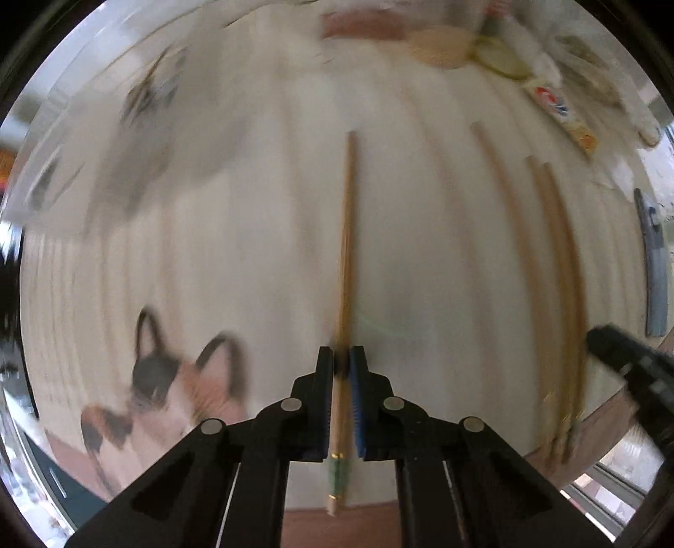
single chopstick in view: yes
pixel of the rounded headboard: not in frame
